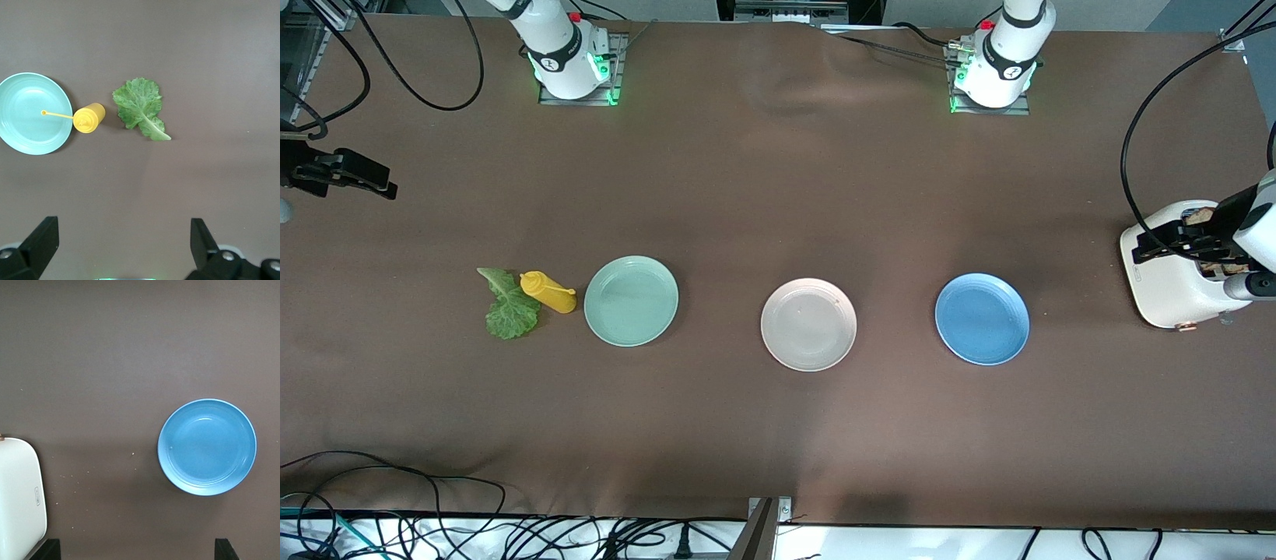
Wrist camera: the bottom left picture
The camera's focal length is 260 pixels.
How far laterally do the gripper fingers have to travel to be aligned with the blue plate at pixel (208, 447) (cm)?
About 11.9 cm right.

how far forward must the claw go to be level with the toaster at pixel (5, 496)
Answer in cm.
Looks like 24.0 cm.

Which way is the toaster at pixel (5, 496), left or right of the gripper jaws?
Easy: left.

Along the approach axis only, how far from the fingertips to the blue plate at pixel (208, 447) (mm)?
Still 377 mm.

